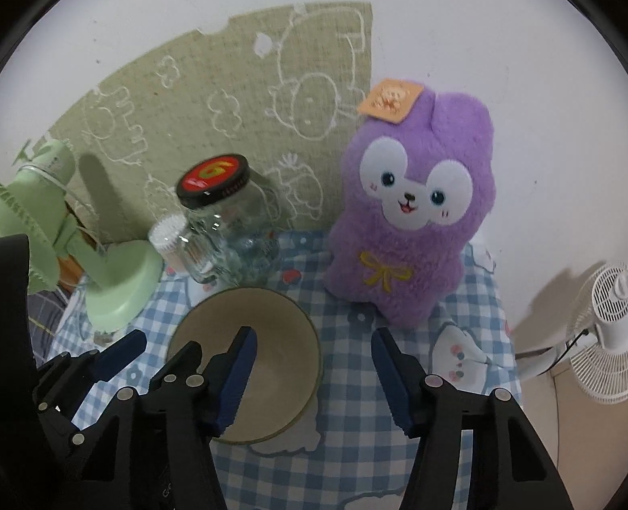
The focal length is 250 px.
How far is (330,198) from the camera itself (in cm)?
29.1

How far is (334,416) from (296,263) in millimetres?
182

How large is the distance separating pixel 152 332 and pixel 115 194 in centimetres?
23.6

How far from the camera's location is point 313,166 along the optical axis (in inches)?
10.24

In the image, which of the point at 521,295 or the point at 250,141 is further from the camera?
the point at 521,295

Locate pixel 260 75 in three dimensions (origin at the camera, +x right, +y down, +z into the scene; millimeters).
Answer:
(-50, -171, 185)

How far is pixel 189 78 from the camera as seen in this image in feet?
0.60

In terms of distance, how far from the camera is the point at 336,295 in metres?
0.26

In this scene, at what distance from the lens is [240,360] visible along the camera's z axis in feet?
0.31

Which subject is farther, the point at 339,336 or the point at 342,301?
the point at 342,301

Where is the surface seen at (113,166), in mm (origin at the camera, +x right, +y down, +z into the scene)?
(-295, -136, 258)

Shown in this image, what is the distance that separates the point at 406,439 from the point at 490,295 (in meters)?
0.19

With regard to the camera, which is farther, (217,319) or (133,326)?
(133,326)

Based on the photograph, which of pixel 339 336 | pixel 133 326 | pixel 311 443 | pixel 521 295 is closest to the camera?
pixel 311 443

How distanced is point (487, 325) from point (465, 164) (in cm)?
17.9

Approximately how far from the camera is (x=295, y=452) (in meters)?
0.17

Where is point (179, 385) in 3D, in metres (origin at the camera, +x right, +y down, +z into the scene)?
(-0.047, 0.045, 0.069)

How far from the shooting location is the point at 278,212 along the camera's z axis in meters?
0.31

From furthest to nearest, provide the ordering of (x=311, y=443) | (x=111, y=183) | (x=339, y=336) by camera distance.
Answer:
(x=111, y=183)
(x=339, y=336)
(x=311, y=443)

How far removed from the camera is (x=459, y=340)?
213 mm

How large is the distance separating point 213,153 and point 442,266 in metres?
0.26

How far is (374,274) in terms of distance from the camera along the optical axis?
0.671 ft

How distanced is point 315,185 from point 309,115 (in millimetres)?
84
